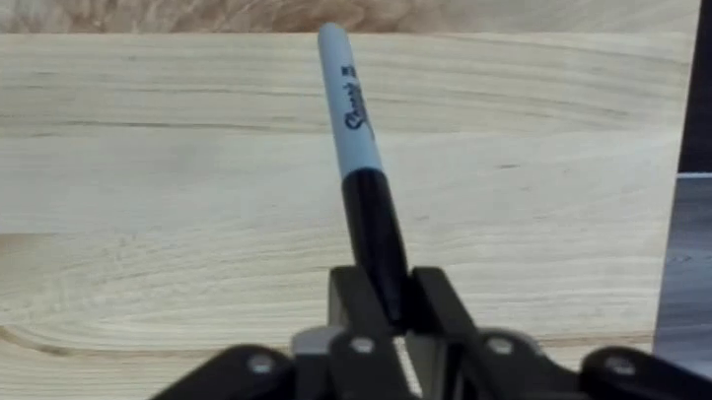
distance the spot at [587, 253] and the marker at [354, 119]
199 millimeters

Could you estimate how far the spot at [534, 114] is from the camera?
340 millimeters

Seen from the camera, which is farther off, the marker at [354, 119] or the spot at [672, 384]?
The marker at [354, 119]

